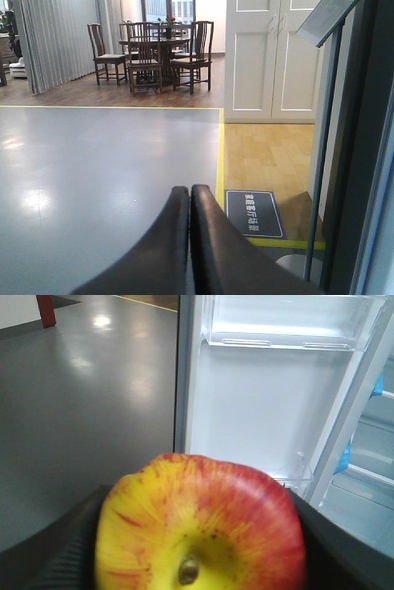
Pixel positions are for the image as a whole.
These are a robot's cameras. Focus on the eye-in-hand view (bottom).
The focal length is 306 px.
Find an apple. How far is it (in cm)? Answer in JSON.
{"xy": [203, 523], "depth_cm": 8.9}
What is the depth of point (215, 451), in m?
0.724
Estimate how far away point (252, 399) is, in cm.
64.6
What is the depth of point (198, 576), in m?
0.095
